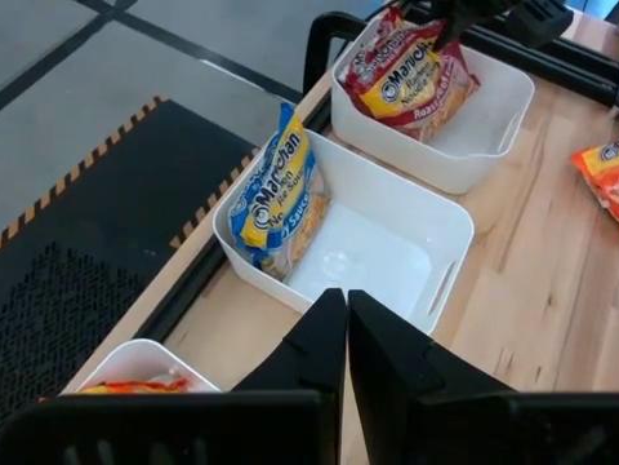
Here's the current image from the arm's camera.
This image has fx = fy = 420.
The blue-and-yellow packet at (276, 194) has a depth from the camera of 34.4 cm.
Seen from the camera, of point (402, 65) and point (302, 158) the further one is point (402, 65).
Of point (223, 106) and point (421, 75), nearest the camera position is point (421, 75).
